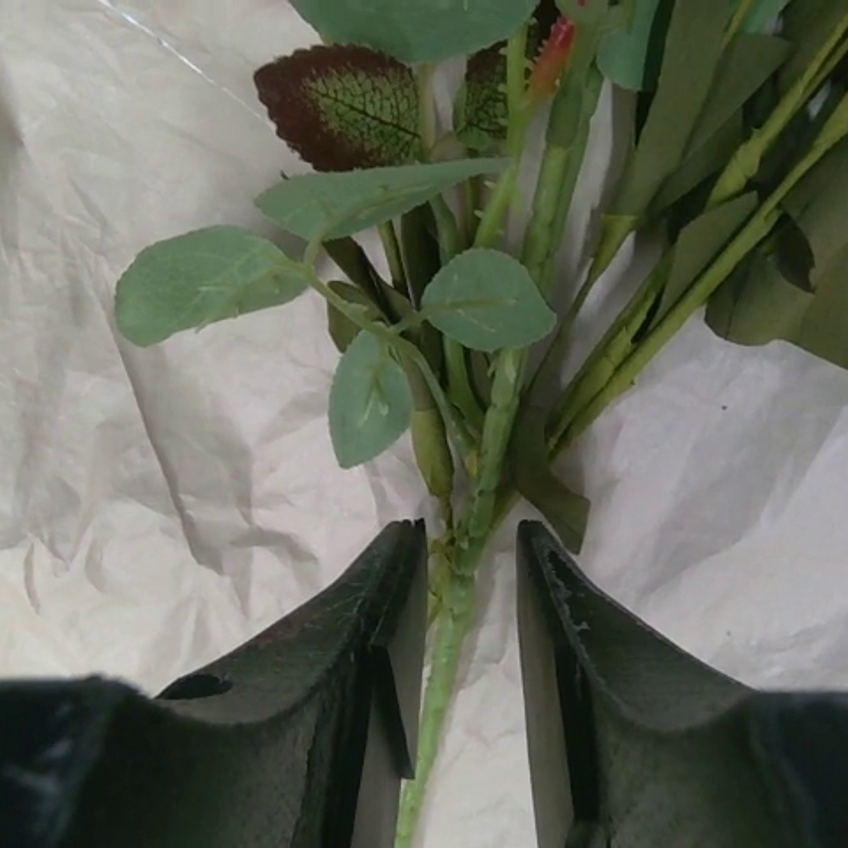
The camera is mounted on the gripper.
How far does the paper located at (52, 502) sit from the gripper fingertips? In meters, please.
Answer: 0.090
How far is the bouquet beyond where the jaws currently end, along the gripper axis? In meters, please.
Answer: 0.028
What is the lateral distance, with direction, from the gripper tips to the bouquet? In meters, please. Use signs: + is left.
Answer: -0.049
